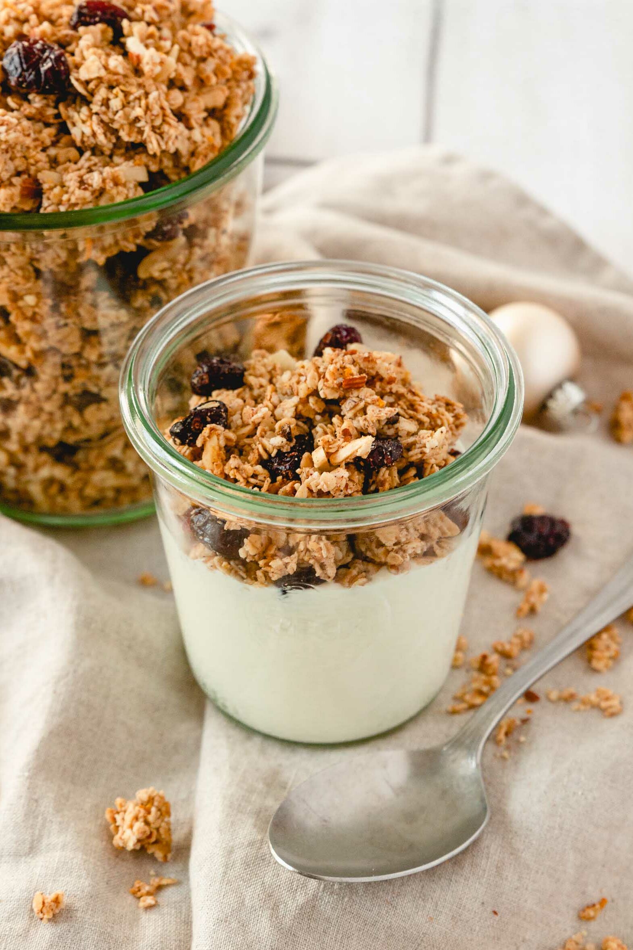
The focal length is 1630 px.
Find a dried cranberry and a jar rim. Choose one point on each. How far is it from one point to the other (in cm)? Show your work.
Dried cranberry: at (539, 535), depth ≈ 42.5 cm
Jar rim: at (319, 508), depth ≈ 32.4 cm
Offset across the image ≈ 5.8 cm
Depth offset = 42.5 − 32.4 = 10.1 cm
Total distance = √(offset across the image² + depth offset²) = √(5.8² + 10.1²) = 11.6 cm
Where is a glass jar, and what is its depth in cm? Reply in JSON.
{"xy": [357, 537], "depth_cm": 33.4}
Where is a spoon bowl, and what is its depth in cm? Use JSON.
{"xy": [381, 815], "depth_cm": 35.8}
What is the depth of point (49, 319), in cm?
38.1
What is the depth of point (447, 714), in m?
0.389
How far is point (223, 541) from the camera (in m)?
0.337
